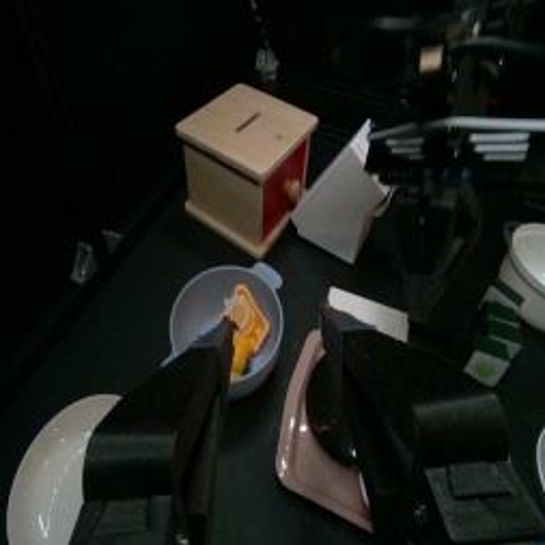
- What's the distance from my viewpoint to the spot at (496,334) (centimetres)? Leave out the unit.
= 38.5
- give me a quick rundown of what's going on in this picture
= a black gripper reaches in from the bottom over a dark surface with assorted household items on it. there's a box with a slot in its top and a knob on its side, a bowl holding something yellow-orange, a white plate, and a tray with a dark round thing on it. a white angular object leans beside the box, and more white dishes sit at the right edge.
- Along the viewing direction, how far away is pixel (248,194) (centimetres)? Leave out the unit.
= 46.5
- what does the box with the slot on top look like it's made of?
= it looks like it's made of light-coloured wood.
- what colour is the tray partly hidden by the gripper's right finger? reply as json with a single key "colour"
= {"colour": "pink"}
